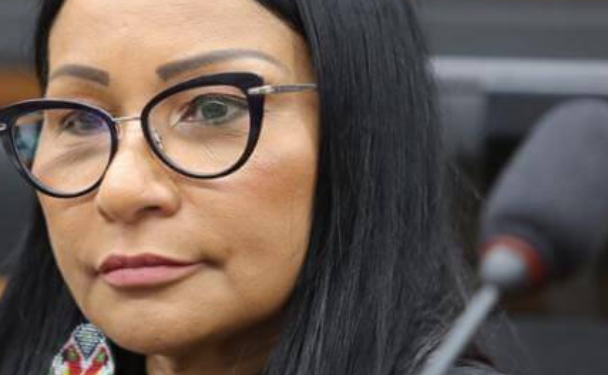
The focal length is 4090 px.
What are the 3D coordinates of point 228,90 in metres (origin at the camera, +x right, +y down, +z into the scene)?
(-0.05, -0.06, 2.44)

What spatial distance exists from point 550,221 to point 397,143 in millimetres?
145

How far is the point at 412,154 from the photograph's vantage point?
2.51 meters

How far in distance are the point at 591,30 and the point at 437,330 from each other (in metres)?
4.26

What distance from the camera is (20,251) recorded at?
296cm

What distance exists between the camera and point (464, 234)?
3434 mm

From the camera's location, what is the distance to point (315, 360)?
8.00 ft

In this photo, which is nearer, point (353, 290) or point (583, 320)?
point (353, 290)

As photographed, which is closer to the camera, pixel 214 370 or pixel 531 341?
pixel 214 370

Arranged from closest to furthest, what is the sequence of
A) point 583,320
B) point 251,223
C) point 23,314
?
point 251,223 < point 23,314 < point 583,320

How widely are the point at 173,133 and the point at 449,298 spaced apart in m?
0.22

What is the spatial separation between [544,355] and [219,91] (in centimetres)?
115

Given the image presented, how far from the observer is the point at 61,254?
261 cm

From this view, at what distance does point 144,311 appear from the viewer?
8.19 ft

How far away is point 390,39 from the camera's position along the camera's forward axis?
251cm

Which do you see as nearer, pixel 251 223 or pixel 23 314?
pixel 251 223

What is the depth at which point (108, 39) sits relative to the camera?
2512 mm

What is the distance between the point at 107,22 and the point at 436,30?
14.1 ft

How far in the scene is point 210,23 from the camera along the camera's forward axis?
8.09ft

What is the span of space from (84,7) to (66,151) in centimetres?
9

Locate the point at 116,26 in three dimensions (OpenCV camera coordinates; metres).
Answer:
(-0.12, -0.10, 2.51)

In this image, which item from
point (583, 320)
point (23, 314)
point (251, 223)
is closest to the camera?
point (251, 223)

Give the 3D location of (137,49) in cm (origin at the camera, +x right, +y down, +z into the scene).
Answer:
(-10, -8, 249)
